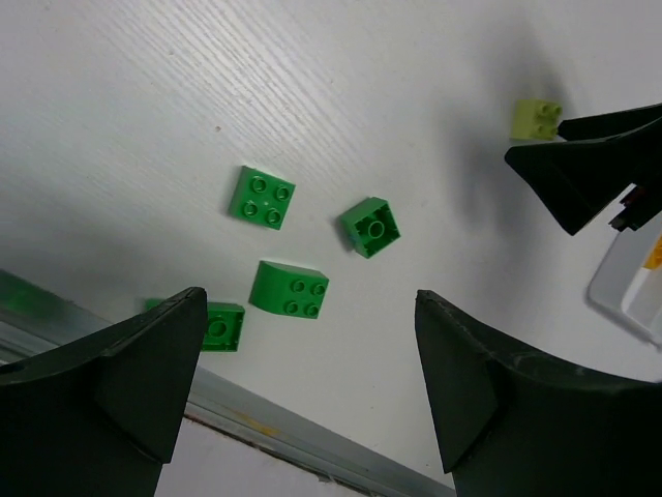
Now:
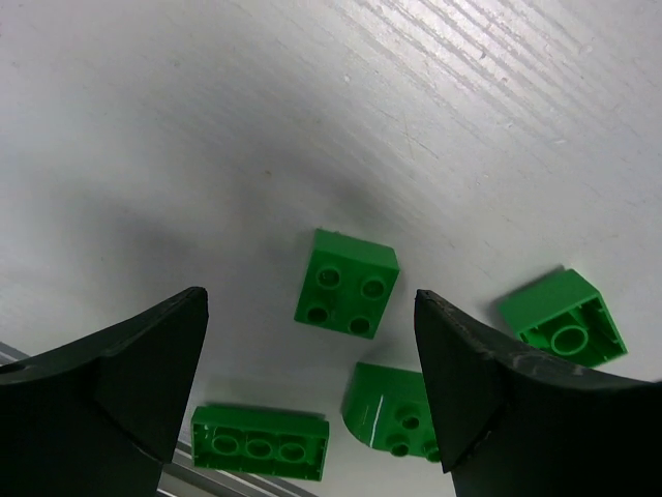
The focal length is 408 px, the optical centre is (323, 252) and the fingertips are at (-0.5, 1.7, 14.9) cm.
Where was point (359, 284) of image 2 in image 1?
[276, 190]
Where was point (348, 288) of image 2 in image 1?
[269, 192]
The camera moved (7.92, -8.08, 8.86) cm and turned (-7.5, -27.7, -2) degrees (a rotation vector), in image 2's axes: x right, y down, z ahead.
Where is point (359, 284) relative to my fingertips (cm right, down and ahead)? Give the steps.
Same point in image 1: (276, 190)
Lens distortion: small
Corrected for the turn = (276, 190) rotated by (7.5, 27.7, 2) degrees = (486, 129)
Parallax in y = 129 - 284 = -155 px
Pixels from centre = 129 - 252 = -123 px
Depth = (focal length × move down - pixels from centre × move ahead) / parallax = (408 × (-8.08) - (-123) × 8.86) / (-155) = (-3296.64 - (-1089.78)) / (-155) = -2206.86 / (-155) = 14.2 cm
Right of the camera = (x - centre x) × depth / focal length = (359 - 323) × 14.2 / 408 = 1.3 cm
Down from the camera = (y - centre y) × depth / focal length = (284 - 252) × 14.2 / 408 = 1.1 cm
From the fingertips = (right, down, depth) - fingertips = (1.3, 1.1, 14.2) - (-0.5, 1.7, 14.9) = (1.8, -0.6, -0.7) cm
Would closing now pinch that exact spot? yes
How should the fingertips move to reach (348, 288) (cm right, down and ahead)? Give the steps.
Same point in image 1: (269, 192)
Lens distortion: small
Corrected for the turn = (269, 192) rotated by (7.5, 27.7, 2) degrees = (478, 131)
Parallax in y = 131 - 288 = -157 px
Pixels from centre = 131 - 252 = -121 px
Depth = (focal length × move down - pixels from centre × move ahead) / parallax = (408 × (-8.08) - (-121) × 8.86) / (-157) = (-3296.64 - (-1072.06)) / (-157) = -2224.58 / (-157) = 14.2 cm
Right of the camera = (x - centre x) × depth / focal length = (348 - 323) × 14.2 / 408 = 0.9 cm
Down from the camera = (y - centre y) × depth / focal length = (288 - 252) × 14.2 / 408 = 1.3 cm
From the fingertips = (right, down, depth) - fingertips = (0.9, 1.3, 14.2) - (-0.5, 1.7, 14.9) = (1.4, -0.4, -0.7) cm
Would closing now pinch that exact spot? yes
